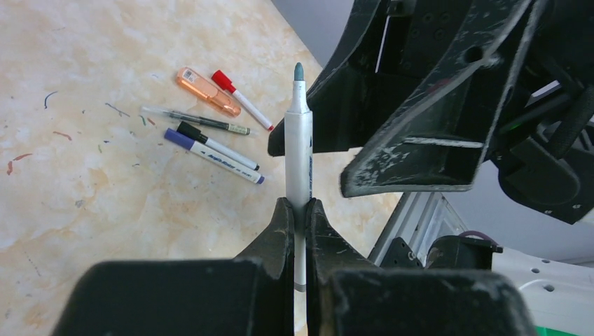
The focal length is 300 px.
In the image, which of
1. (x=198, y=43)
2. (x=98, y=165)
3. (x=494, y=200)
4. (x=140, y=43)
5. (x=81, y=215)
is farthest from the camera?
(x=494, y=200)

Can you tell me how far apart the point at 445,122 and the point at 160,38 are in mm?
364

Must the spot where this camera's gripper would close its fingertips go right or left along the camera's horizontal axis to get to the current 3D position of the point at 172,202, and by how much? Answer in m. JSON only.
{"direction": "left", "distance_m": 0.129}

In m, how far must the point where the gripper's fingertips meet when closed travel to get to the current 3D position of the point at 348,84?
0.076

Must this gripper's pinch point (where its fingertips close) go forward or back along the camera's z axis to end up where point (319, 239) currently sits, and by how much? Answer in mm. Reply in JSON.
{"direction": "back", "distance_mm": 55}

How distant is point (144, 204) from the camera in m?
0.285

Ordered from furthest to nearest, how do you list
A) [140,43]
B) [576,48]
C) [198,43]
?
[198,43] → [140,43] → [576,48]

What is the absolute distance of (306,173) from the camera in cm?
13.6

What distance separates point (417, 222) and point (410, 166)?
452mm

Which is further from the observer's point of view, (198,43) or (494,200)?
(494,200)

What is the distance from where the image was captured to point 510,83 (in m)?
0.136

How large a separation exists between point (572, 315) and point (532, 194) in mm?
146

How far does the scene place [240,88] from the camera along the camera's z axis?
0.424 metres

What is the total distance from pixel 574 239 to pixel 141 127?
72.3 cm

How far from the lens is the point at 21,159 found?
0.242 m

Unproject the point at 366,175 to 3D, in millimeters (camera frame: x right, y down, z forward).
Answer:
(26, 3, 122)

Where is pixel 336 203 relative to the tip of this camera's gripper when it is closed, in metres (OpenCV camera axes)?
(0.051, 0.032, 0.296)

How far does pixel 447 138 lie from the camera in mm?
142

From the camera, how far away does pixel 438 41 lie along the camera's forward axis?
0.519ft

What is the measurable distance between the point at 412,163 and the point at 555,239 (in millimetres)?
615

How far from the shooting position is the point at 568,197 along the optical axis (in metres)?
0.204

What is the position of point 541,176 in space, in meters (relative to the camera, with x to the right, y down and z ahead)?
(0.163, 0.006, 0.204)

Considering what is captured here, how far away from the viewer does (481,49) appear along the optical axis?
12.1 cm

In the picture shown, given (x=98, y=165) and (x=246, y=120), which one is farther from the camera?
(x=246, y=120)

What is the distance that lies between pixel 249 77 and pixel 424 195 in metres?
0.406

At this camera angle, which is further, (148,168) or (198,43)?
(198,43)

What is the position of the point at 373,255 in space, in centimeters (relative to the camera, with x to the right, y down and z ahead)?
(10.7, 13.1, 45.3)
